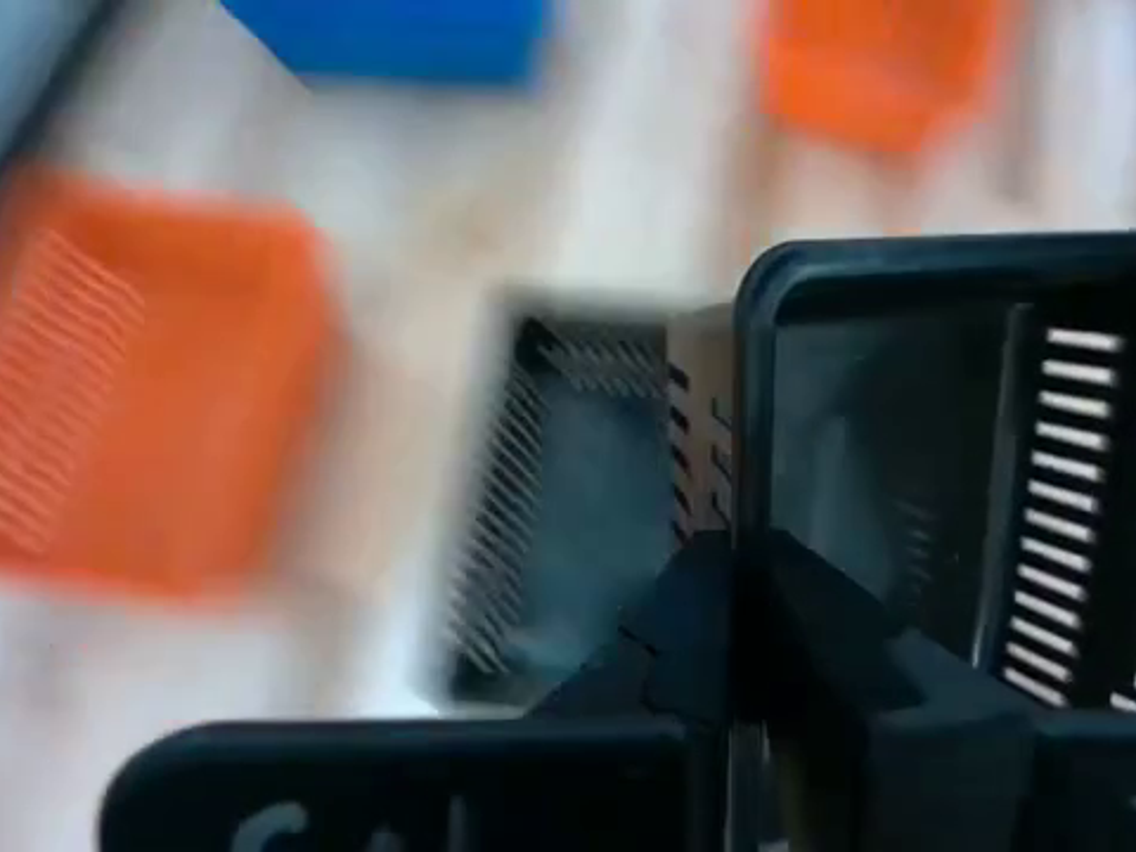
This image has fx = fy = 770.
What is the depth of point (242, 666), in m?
0.302
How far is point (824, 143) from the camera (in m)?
0.403
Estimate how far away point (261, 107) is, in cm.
38.7
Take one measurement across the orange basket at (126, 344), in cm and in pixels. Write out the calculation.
Real span ≈ 15.5 cm
Edges: (79, 586), (148, 195)
Apparent span = √((148 − 79)² + (586 − 195)²) = 397 px
